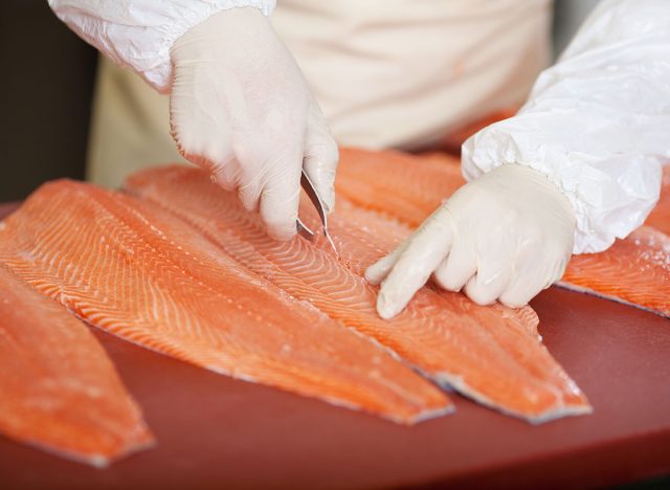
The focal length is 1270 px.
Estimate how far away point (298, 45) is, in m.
1.22
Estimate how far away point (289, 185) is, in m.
0.90
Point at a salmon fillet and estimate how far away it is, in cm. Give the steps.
Location: (349, 298)
Edge pixels: (138, 173), (587, 408)
Span in the image = √((587 - 138)² + (408 - 173)²) = 507 px
Actual span ≈ 33.9 cm
Depth = focal length × actual span / span in the image = 1270 × 33.9 / 507 = 84.9 cm
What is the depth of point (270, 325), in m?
0.81
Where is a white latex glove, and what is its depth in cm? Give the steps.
Location: (250, 115)
Edge pixels: (204, 21), (294, 232)
Span in the image = √((294 - 204)² + (232 - 21)²) = 229 px
Actual span ≈ 16.4 cm
Depth = focal length × actual span / span in the image = 1270 × 16.4 / 229 = 91.0 cm
